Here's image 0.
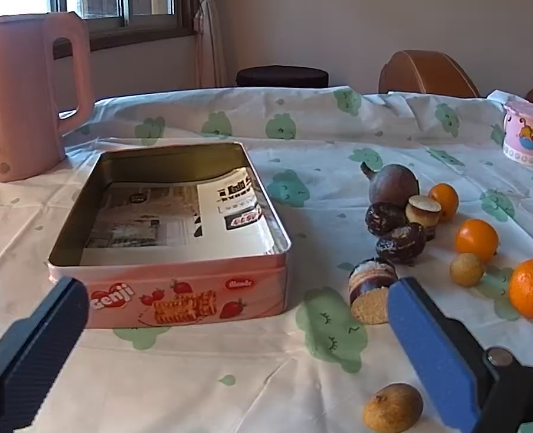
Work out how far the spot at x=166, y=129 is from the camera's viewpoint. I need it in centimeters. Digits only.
48.5
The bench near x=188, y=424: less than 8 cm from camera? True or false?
False
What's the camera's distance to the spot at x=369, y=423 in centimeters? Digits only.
14.7
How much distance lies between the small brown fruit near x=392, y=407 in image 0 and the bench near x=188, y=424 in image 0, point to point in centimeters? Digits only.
9.6
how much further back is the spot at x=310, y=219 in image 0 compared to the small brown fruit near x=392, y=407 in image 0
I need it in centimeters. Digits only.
18.2
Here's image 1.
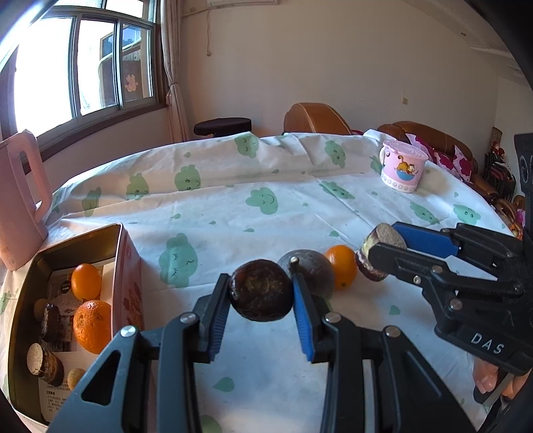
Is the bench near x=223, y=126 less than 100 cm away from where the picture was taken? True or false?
False
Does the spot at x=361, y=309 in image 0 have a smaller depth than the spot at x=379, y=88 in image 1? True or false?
True
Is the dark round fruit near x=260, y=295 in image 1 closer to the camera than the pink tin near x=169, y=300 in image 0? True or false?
True
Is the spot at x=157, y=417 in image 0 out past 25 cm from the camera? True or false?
False
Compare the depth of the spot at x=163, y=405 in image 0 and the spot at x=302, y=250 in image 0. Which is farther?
spot at x=302, y=250 in image 0
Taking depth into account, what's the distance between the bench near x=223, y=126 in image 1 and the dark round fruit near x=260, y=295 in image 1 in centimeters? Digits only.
195.9
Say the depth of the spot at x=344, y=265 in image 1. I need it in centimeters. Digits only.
16.1
